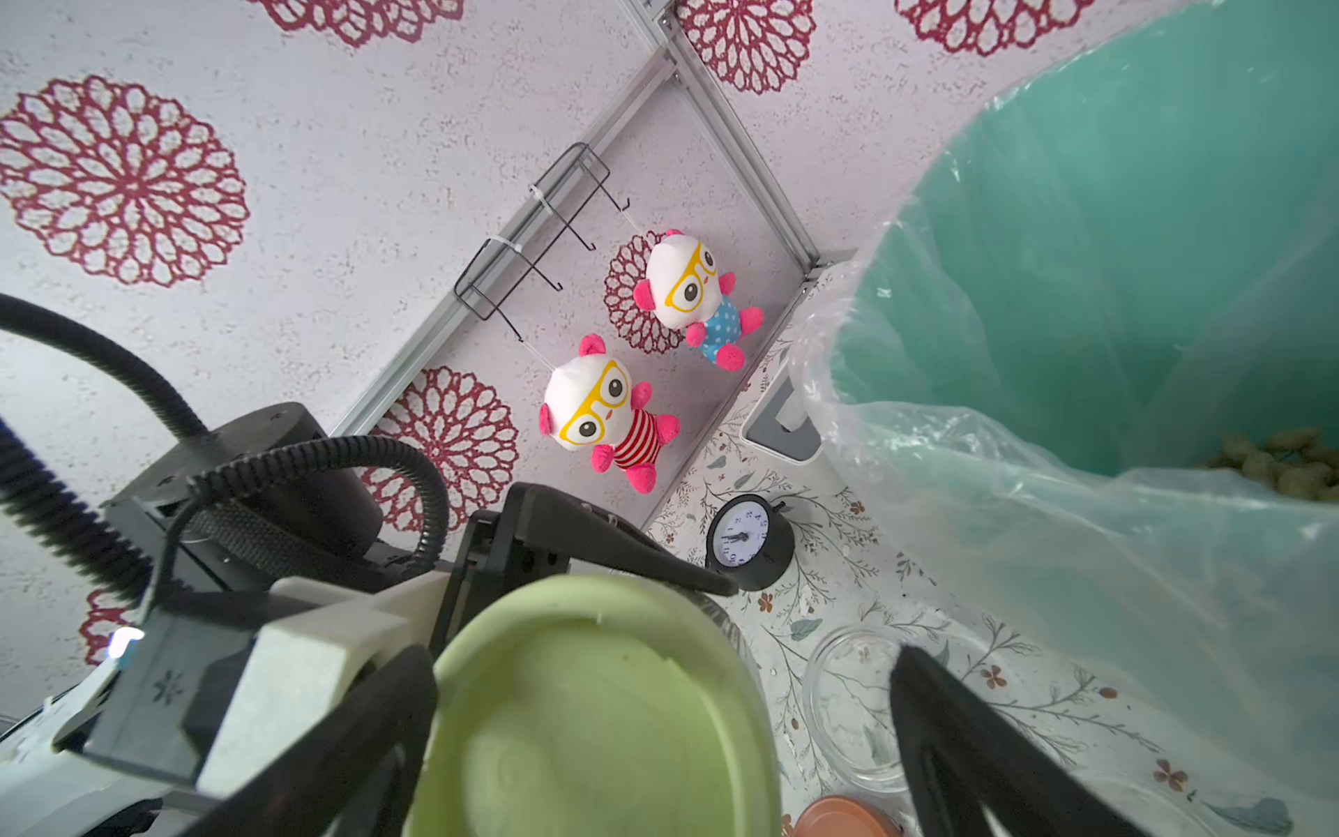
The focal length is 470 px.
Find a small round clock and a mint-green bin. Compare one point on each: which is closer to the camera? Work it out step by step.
Small round clock: pixel (750, 536), depth ~ 48.7 cm
Mint-green bin: pixel (1085, 312), depth ~ 27.3 cm
Comparison: 27.3 < 48.7
Closer: mint-green bin
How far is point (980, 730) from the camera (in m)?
0.072
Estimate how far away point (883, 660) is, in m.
0.368
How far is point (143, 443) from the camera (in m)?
0.472
